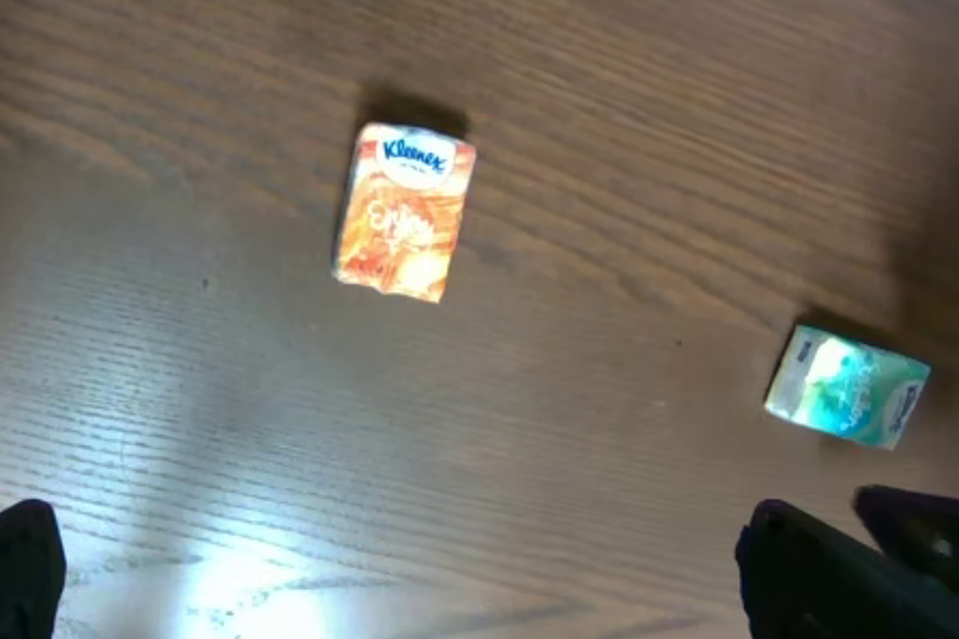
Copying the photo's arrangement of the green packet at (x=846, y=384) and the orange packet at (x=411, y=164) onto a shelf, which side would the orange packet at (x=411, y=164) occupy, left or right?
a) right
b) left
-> b
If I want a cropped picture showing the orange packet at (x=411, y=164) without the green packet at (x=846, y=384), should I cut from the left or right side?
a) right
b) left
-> a
